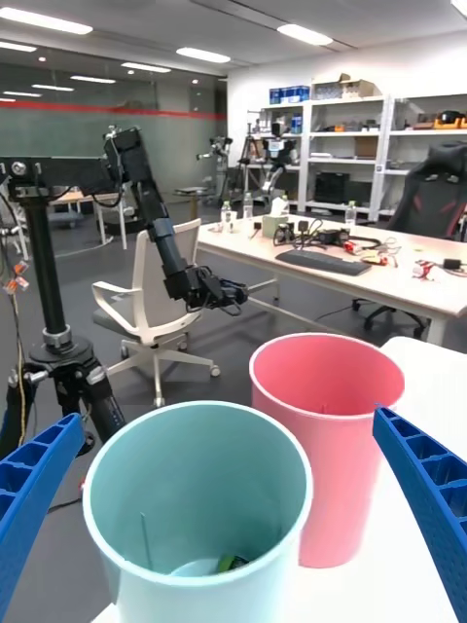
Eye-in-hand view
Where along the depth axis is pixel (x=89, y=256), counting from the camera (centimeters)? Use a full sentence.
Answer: Along the camera's viewing axis, pixel (x=89, y=256) is 481.2 centimeters out.
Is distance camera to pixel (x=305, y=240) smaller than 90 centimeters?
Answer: no
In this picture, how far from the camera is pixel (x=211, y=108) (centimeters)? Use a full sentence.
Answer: Pixel (x=211, y=108) sits 763.2 centimeters from the camera.
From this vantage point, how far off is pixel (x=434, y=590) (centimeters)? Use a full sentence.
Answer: The depth of pixel (x=434, y=590) is 40.9 centimeters.
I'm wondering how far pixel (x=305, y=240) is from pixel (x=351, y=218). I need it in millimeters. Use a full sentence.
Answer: The 3D distance between pixel (x=351, y=218) and pixel (x=305, y=240) comes to 379 millimeters.
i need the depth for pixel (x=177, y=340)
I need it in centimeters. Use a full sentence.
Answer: From the viewpoint of this photo, pixel (x=177, y=340) is 252.6 centimeters away.
